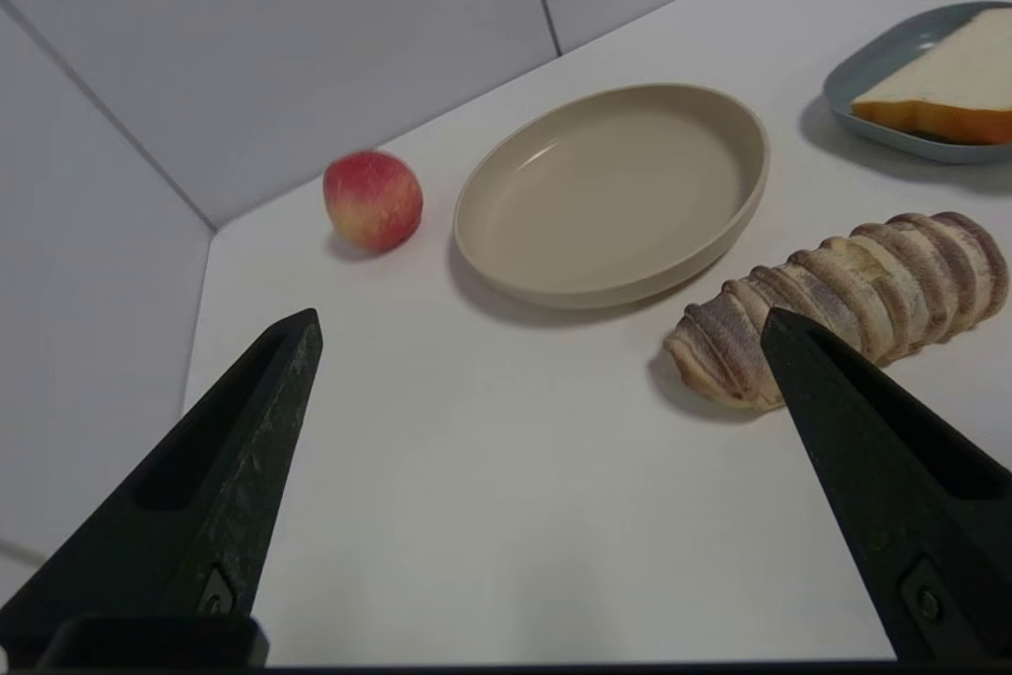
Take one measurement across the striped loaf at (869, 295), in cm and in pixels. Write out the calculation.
Physical size ≈ 14.7 cm
Endpoints: (683, 382), (993, 239)
Size in the image = √((993 − 683)² + (382 − 239)²) = 341 px
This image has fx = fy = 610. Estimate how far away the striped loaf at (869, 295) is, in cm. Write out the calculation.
Distance = focal length × physical size / size in the image = 610 × 14.7 / 341 = 26.3 cm
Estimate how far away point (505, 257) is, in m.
0.421
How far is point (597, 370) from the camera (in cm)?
34.2
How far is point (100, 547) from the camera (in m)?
0.068
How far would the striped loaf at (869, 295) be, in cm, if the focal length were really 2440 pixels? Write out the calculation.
Distance = focal length × physical size / size in the image = 2440 × 14.7 / 341 = 105.2 cm
